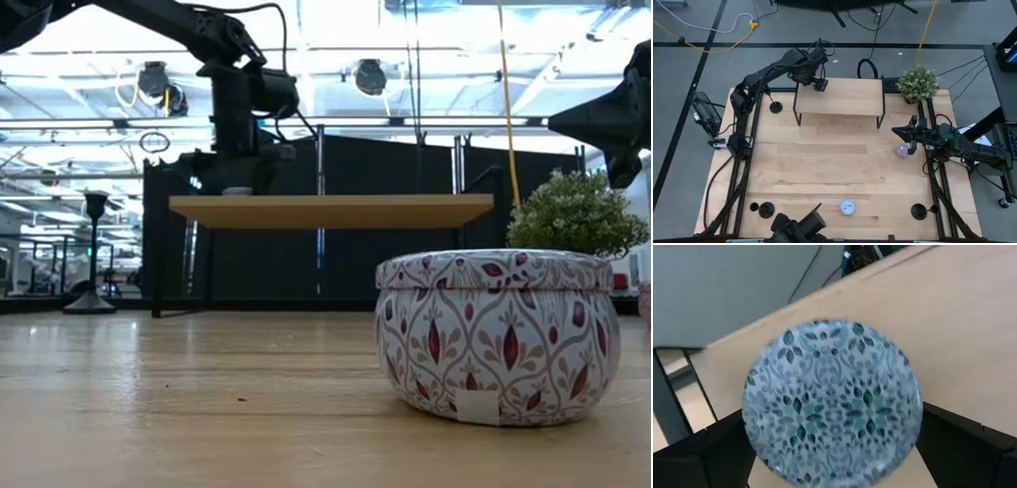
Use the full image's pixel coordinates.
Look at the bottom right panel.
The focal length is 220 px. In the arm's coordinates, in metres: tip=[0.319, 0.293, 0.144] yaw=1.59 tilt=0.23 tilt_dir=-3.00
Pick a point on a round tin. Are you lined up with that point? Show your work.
Round tin: at (835, 404)
Spot straight below the gripper: (832, 406)
Error right in the image: about -0.001 m
Error up in the image: about 0.010 m
Image right, in the arm's axes = (cos(yaw), sin(yaw)) = (cos(1.59), sin(1.59)) = (-0.019, 1.000)
Image up, in the arm's axes = (-sin(yaw), cos(yaw)) = (-1.000, -0.019)
Move = error right * image right + error up * image up = -0.001 * (-0.019, 1.000) + 0.010 * (-1.000, -0.019) = (-0.010, -0.001) m
Target = tip + move = (0.319, 0.293) + (-0.010, -0.001) = (0.309, 0.292) m
Distance to move = sqrt((-0.010)^2 + (-0.001)^2) = 0.010 m
Lined up (within 0.02 m)? 0.010 < 0.02, so yes
